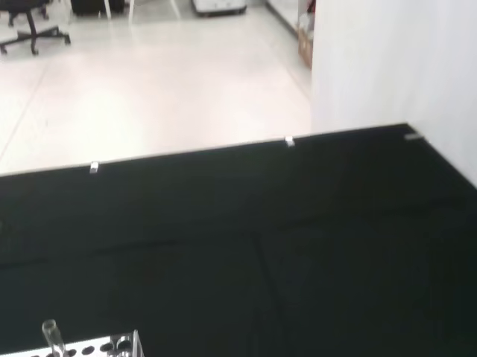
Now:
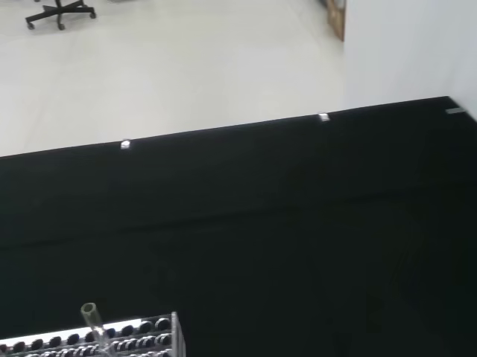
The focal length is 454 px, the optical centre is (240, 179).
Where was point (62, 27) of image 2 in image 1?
[36, 52]
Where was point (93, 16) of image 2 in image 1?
[68, 42]
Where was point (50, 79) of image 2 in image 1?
[22, 104]
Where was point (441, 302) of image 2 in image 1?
[396, 318]
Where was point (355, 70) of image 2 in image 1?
[322, 98]
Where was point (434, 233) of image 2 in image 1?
[391, 252]
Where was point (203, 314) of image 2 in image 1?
[166, 334]
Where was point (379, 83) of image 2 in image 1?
[344, 111]
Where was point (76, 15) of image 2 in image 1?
[50, 41]
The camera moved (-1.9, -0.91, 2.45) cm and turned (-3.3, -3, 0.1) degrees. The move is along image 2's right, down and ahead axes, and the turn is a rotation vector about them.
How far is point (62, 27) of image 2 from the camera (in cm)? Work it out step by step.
Match in image 1: (36, 52)
Lens distortion: small
Without the rotation = (36, 52) rotated by (3.3, 3, -0.1) degrees = (60, 27)
Shift in x = 60 - 62 = -2 px, too small to triangulate
Depth ≈ 390.0 cm
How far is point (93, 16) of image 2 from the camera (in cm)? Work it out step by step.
Match in image 1: (68, 42)
Lens distortion: small
Without the rotation = (68, 42) rotated by (3.3, 3, -0.1) degrees = (91, 16)
Shift in x = 91 - 93 = -2 px, too small to triangulate
Depth ≈ 407.2 cm
